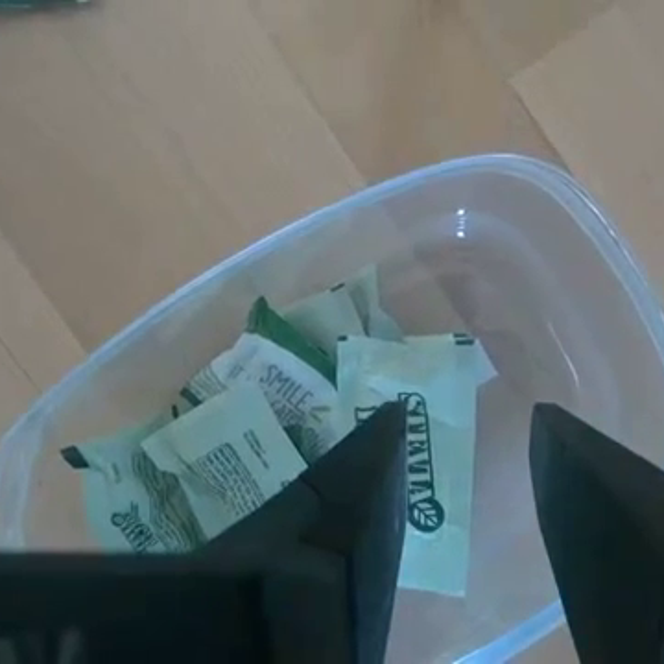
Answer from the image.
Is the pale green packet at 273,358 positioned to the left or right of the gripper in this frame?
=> Left.
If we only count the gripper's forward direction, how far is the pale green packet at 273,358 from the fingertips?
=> 4.1 cm.
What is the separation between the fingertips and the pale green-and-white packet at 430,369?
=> 3.5 cm.
